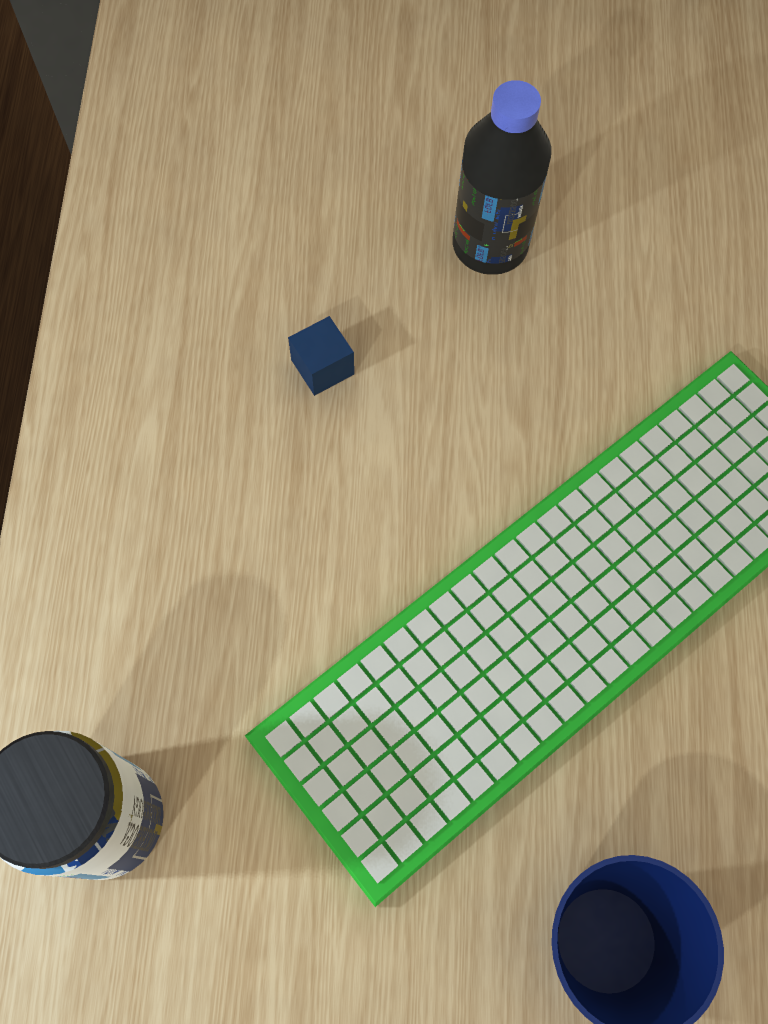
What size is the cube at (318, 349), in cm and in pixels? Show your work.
Real size ~ 4.5 cm
Endpoints: (307, 328), (337, 383)
Apparent size = sqrt((337 - 307)**2 + (383 - 328)**2) = 63 px
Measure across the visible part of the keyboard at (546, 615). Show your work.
Real size ~ 12.9 cm
Endpoints: (489, 543), (613, 700)
Apparent size = sqrt((613 - 489)**2 + (700 - 543)**2) = 200 px
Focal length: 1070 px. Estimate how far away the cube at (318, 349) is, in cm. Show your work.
Depth = focal length * real size / apparent size = 1070 * 4.5 / 63 = 76.4 cm
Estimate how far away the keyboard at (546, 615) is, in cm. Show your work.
Depth = focal length * real size / apparent size = 1070 * 12.9 / 200 = 69.0 cm
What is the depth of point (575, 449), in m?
0.751
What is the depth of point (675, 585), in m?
0.700
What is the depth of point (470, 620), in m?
0.690
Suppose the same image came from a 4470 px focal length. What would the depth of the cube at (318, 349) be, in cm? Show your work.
Depth = focal length * real size / apparent size = 4470 * 4.5 / 63 = 319.3 cm
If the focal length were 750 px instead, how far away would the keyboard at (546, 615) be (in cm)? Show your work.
Depth = focal length * real size / apparent size = 750 * 12.9 / 200 = 48.4 cm
